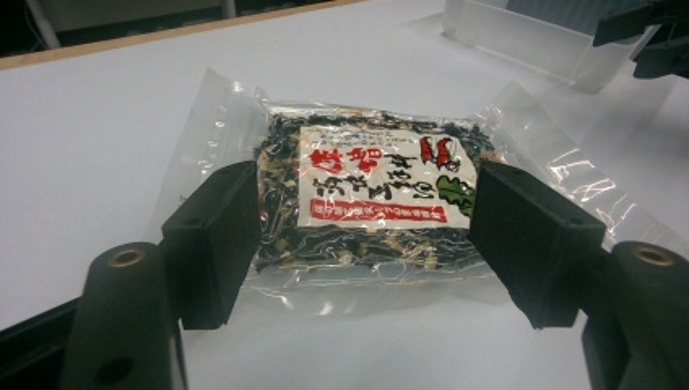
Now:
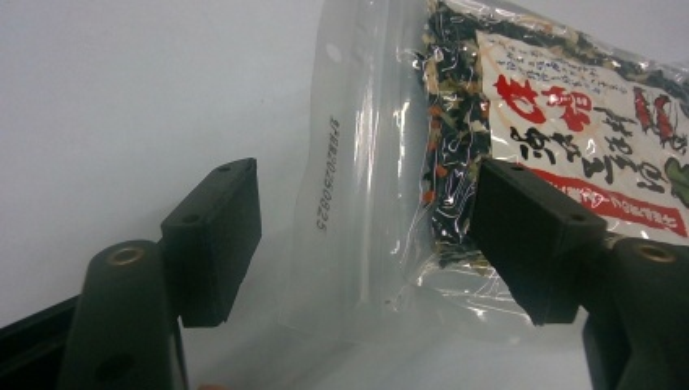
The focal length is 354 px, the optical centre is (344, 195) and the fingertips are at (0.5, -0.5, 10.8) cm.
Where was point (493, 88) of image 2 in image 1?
[307, 158]
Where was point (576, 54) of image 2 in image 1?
[378, 125]
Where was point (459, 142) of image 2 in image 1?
[276, 195]
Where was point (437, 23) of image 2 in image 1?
[272, 127]
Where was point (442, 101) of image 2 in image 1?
[269, 173]
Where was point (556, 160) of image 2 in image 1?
[345, 192]
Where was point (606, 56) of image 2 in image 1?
[404, 121]
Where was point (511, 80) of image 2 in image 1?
[323, 151]
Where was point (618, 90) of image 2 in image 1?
[407, 141]
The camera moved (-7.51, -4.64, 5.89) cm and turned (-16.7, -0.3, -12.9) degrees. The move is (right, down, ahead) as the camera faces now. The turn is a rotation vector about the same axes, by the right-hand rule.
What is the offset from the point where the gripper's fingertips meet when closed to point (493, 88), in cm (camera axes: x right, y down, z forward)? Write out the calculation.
Same point in image 1: (307, 158)
Lens distortion: small
Corrected for the turn = (307, 158) rotated by (16.7, 0.3, 12.9) degrees = (328, 40)
Shift in x = 328 - 493 = -165 px
Pixels from centre = 328 - 344 = -16 px
Depth = (focal length * move right - pixels from centre * move ahead) / shift = (354 * (-7.51) - (-16) * 5.89) / (-165) = (-2658.54 - (-94.24)) / (-165) = -2564.3 / (-165) = 15.5 cm
Right of the camera = (x - centre x) * depth / focal length = (493 - 344) * 15.5 / 354 = 6.5 cm
Down from the camera = (y - centre y) * depth / focal length = (88 - 195) * 15.5 / 354 = -4.7 cm
Offset = (right, down, depth) - fingertips = (6.5, -4.7, 15.5) - (0.5, -0.5, 10.8) = (6.0, -4.2, 4.7) cm
Between the fingers? no
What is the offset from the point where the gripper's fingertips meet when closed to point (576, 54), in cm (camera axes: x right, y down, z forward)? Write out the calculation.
Same point in image 1: (378, 125)
Lens distortion: small
Corrected for the turn = (378, 125) rotated by (16.7, 0.3, 12.9) degrees = (412, 20)
Shift in x = 412 - 576 = -164 px
Pixels from centre = 412 - 344 = 68 px
Depth = (focal length * move right - pixels from centre * move ahead) / shift = (354 * (-7.51) - 68 * 5.89) / (-164) = (-2658.54 - 400.52) / (-164) = -3059.06 / (-164) = 18.7 cm
Right of the camera: about 12.4 cm
Down from the camera: about -7.5 cm
Offset = (right, down, depth) - fingertips = (12.4, -7.5, 18.7) - (0.5, -0.5, 10.8) = (11.9, -7.0, 7.9) cm
Between the fingers? no
